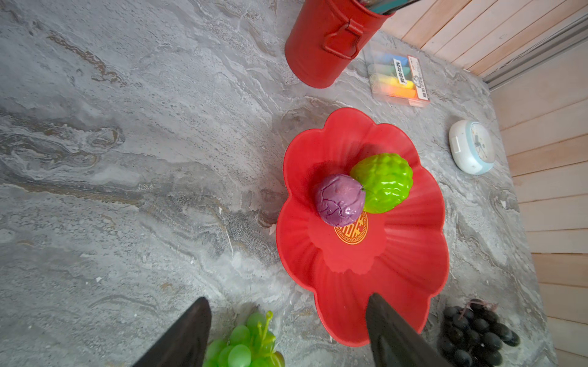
The Euclidean distance from the gripper fingertips to the purple ball located at [338, 200] is 14.6 cm.
Of the lime ball located at [383, 183] and the bowl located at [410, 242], the one closer to the gripper's fingertips is the lime ball.
